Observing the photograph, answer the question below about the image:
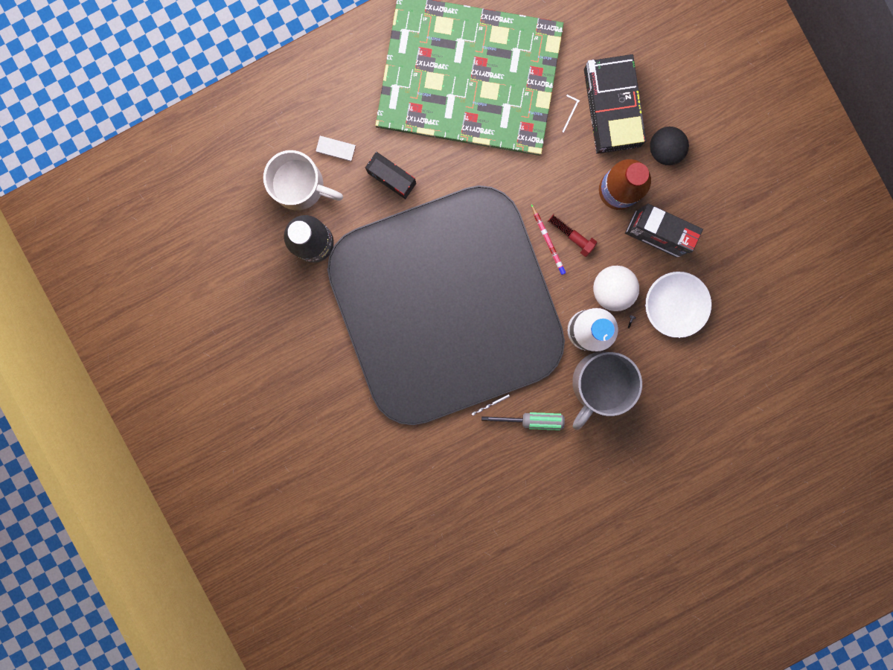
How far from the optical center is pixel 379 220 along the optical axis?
233.2cm

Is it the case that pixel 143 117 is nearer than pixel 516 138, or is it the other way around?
pixel 516 138

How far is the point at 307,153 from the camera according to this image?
234.5 centimetres

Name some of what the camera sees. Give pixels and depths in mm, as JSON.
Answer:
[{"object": "screwdriver", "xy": [534, 420], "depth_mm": 2322}]

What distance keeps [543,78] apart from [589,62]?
81mm

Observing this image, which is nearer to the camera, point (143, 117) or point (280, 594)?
point (280, 594)

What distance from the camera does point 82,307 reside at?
2.345 meters

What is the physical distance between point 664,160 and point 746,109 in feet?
0.514

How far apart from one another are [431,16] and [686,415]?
27.47 inches

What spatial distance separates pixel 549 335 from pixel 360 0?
0.924m

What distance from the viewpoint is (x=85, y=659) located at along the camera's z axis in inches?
115.99

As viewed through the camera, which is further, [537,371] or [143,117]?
[143,117]

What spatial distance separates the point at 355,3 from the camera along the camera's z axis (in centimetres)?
294.7

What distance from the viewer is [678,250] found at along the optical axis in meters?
2.247

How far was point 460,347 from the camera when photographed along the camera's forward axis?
2342mm

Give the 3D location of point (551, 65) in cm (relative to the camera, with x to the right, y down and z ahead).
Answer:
(15.5, -39.6, 232.0)

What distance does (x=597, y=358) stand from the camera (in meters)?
2.341

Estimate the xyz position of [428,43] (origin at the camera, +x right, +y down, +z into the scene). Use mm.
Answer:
(-27, -428, 2320)
